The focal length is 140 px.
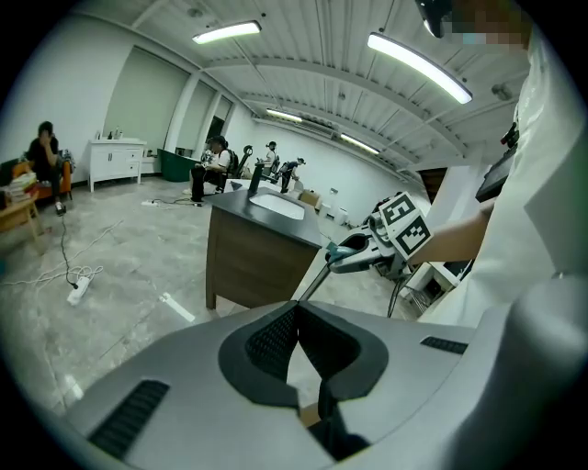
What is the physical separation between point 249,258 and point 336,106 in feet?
12.296

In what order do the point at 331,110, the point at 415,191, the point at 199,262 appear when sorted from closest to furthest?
1. the point at 199,262
2. the point at 331,110
3. the point at 415,191

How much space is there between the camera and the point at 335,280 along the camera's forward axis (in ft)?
5.380

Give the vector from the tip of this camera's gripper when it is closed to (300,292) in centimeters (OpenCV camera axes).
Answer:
(4.6, 51.7, 114.8)

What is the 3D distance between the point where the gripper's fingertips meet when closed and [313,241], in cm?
38.6

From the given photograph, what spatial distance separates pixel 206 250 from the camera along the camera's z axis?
1.225 meters

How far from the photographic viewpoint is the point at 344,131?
349.9cm

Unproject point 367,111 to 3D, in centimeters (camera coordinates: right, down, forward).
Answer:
(152.8, -255.5, 215.8)

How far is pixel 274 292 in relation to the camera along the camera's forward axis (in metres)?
0.661

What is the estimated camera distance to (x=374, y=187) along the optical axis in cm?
427.7

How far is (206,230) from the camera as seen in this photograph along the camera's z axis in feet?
4.876

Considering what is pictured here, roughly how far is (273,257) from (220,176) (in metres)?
2.147

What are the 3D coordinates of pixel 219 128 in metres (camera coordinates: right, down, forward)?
(-2.373, -3.245, 3.408)

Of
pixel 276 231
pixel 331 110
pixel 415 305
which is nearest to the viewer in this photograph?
pixel 276 231

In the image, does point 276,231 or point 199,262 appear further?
point 199,262

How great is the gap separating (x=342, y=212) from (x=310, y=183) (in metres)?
1.516

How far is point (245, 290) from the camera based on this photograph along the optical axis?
0.675 m

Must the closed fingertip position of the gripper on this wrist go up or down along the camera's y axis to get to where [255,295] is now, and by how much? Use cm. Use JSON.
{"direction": "down", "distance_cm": 27.8}

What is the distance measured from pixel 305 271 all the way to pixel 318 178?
4.507m

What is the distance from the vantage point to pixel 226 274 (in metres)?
0.637

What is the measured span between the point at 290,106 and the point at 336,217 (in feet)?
12.234

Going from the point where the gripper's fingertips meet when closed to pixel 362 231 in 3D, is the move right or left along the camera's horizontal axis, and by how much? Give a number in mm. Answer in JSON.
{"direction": "right", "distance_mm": 130}

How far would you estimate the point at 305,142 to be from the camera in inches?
165.73

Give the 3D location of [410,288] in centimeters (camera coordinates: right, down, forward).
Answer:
(176.0, 86.2, 168.1)

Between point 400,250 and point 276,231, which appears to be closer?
point 400,250

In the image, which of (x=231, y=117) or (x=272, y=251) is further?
(x=231, y=117)

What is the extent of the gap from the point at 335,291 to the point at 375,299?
2.047ft
